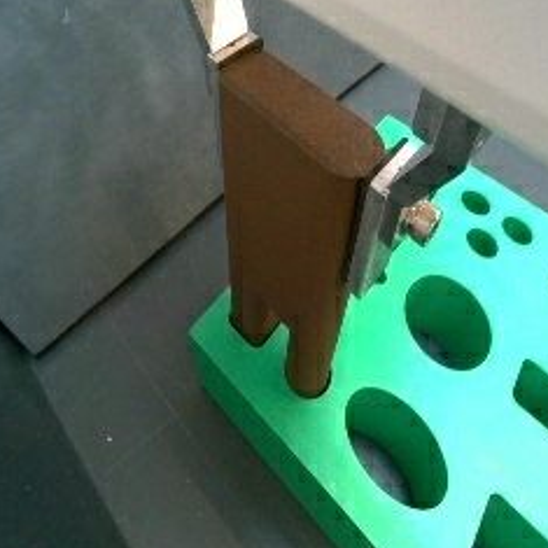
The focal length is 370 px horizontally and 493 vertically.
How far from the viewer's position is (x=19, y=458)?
0.572 ft

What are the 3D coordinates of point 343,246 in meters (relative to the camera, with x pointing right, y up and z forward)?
(0.025, 0.007, 0.129)

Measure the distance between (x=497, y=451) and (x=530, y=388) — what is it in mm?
56

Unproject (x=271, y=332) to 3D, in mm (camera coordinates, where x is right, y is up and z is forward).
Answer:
(-1, -26, 217)

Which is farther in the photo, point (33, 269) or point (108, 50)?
point (108, 50)

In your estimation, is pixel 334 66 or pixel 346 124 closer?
pixel 346 124

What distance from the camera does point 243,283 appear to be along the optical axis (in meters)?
0.189

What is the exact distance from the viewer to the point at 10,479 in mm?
158

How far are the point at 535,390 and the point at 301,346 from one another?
6.24 inches

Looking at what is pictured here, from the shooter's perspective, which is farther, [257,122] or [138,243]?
[138,243]

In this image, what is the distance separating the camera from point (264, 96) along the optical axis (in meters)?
0.126

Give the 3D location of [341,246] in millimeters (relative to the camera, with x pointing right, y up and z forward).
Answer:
(24, 7, 129)

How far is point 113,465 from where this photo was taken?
0.749 ft

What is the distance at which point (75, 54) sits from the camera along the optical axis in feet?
0.867

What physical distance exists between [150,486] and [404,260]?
199 mm

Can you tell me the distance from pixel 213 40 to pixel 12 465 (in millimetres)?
167

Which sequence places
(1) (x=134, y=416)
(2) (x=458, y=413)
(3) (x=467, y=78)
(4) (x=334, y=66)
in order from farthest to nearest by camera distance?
(4) (x=334, y=66), (1) (x=134, y=416), (2) (x=458, y=413), (3) (x=467, y=78)

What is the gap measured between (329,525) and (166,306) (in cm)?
16.8

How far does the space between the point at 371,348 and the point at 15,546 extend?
18.2 centimetres

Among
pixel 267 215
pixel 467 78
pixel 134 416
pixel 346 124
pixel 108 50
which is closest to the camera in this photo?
pixel 467 78

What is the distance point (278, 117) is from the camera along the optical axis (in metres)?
0.121

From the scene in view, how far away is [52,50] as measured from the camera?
10.08 inches

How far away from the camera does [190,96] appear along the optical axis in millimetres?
317
